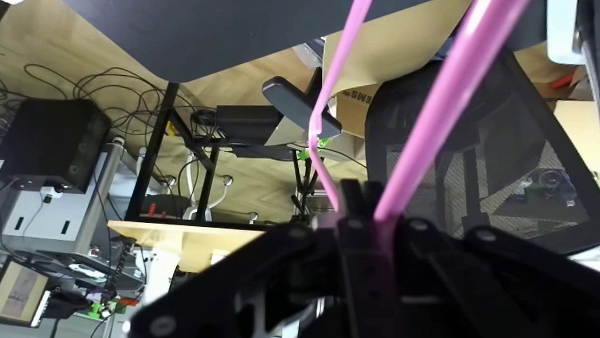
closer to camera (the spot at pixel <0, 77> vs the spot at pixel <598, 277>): the spot at pixel <598, 277>
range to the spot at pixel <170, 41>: 72.6 cm
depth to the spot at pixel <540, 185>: 79.0 cm
